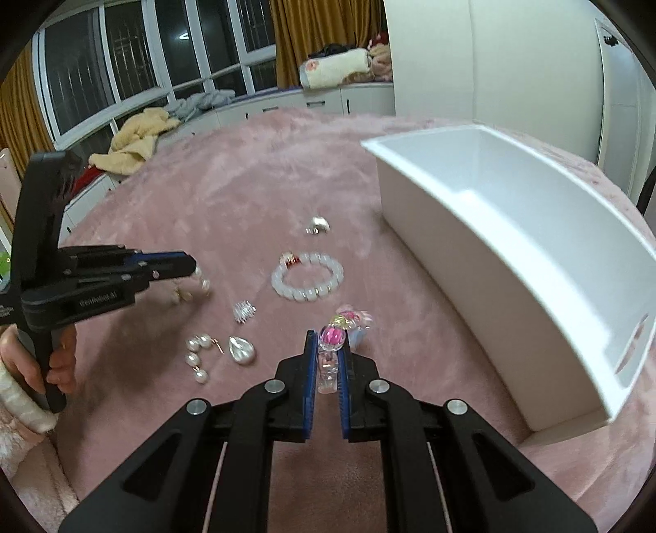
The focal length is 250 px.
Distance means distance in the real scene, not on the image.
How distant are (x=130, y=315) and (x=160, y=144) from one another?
1.618 metres

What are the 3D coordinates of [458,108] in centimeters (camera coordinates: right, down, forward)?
(60.9, -76.6, 87.7)

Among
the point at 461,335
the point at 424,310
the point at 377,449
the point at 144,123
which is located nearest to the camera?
the point at 377,449

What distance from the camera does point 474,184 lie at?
295mm

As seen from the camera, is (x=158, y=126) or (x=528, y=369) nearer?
(x=528, y=369)

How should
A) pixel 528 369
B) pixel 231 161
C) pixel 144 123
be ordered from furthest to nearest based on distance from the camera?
1. pixel 144 123
2. pixel 231 161
3. pixel 528 369

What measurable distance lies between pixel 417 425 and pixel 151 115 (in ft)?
6.583

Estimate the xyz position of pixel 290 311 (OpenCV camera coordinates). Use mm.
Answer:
(-32, 33, 214)

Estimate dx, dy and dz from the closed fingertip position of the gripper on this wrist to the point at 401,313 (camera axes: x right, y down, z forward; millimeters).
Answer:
(59, -3, 69)

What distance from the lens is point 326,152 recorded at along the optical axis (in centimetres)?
42.2

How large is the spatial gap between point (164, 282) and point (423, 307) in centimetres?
26.4

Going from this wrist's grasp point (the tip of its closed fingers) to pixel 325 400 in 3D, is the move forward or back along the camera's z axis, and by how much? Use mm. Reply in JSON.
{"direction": "forward", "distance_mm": 29}

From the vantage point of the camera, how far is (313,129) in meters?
0.546

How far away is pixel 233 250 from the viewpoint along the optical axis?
265 mm

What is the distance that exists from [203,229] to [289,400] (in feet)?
0.906

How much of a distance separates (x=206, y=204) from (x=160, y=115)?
5.470 feet

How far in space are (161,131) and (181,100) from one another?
77.2 cm

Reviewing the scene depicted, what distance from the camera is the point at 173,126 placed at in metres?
1.284

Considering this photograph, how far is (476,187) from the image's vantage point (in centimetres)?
29.5

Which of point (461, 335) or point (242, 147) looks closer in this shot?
point (461, 335)

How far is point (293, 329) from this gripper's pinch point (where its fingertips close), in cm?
7.8

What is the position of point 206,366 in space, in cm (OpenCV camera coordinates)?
(-10.2, 7.9, 18.4)

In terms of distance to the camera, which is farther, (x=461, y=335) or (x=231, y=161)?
(x=231, y=161)

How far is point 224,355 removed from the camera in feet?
0.624

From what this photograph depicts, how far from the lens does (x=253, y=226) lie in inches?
11.39

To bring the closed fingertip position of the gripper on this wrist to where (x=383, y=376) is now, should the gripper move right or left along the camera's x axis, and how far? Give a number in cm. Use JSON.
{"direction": "right", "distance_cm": 3.8}

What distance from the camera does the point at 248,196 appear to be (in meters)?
0.329
